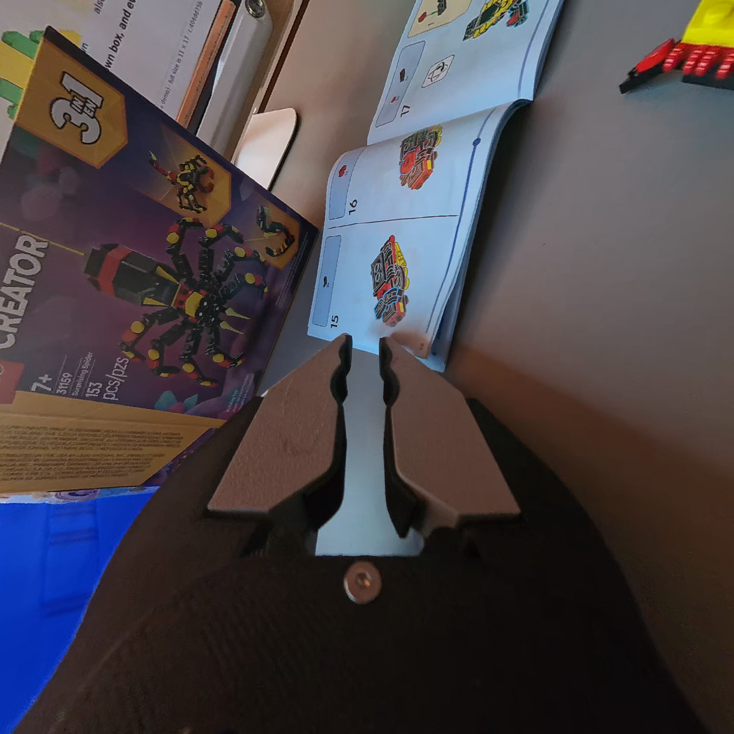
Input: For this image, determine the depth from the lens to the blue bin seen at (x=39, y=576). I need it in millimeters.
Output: 180
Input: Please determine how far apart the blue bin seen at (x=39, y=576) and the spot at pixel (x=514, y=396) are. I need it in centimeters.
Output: 27.8
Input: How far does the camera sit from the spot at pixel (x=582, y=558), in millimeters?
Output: 56
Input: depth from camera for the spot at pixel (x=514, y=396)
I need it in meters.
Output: 0.118
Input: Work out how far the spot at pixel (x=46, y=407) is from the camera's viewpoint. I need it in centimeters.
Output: 14.9
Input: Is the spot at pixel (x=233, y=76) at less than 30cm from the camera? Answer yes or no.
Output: yes
